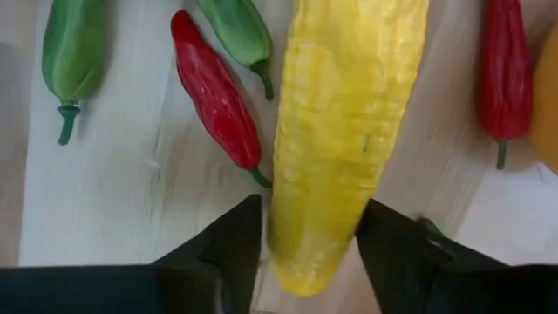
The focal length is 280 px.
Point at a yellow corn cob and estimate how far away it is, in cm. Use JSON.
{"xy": [343, 131], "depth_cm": 7.3}
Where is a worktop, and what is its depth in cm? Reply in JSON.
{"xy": [149, 174], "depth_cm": 10.8}
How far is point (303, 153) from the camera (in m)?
0.079
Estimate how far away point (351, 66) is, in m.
0.067
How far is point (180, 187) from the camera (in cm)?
11.0
